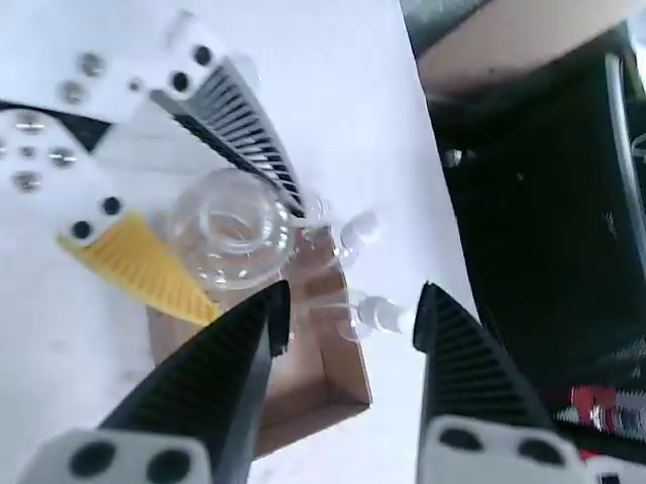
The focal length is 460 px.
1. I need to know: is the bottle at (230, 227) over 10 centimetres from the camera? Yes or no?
yes
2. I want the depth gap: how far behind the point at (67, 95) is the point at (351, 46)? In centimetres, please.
48.9
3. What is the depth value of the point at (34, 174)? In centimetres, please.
12.3
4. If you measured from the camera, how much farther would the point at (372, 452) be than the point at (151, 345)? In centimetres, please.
8.1
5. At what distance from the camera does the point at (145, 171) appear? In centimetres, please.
38.0
